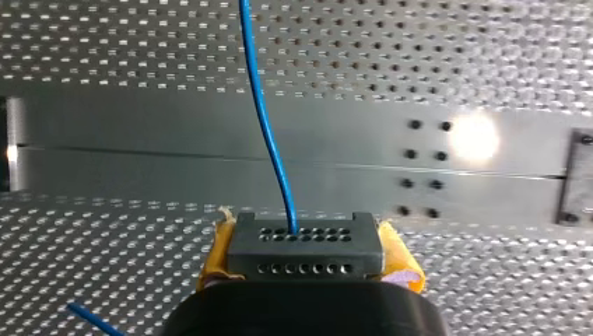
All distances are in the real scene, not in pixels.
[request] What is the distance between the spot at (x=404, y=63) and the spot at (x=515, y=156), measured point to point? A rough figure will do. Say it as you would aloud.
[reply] fifteen centimetres
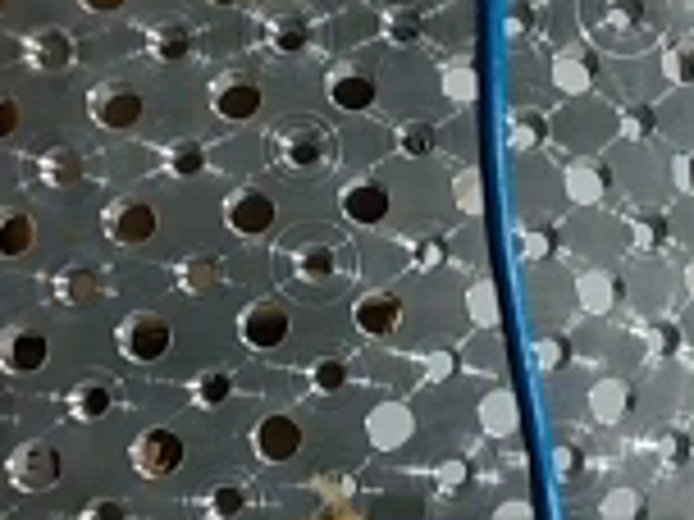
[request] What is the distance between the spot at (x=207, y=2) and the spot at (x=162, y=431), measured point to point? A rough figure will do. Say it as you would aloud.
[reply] seven centimetres
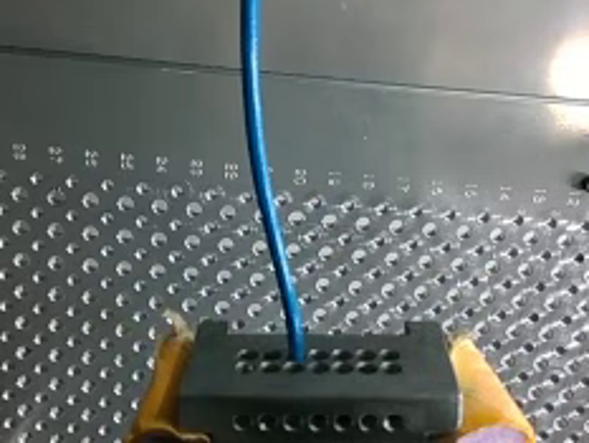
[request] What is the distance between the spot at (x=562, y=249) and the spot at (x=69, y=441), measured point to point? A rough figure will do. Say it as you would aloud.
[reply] thirty-three centimetres
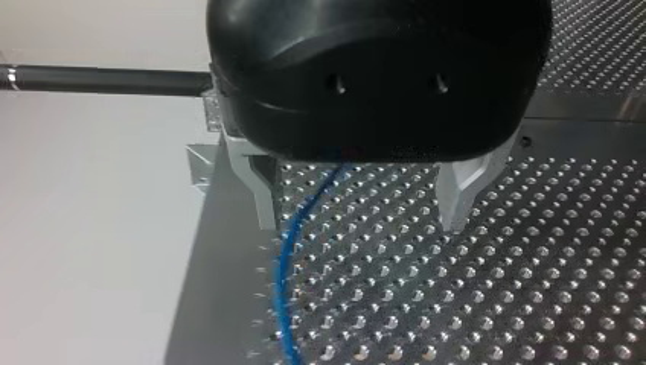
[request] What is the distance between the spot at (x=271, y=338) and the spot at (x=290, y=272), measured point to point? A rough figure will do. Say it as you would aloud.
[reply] five centimetres
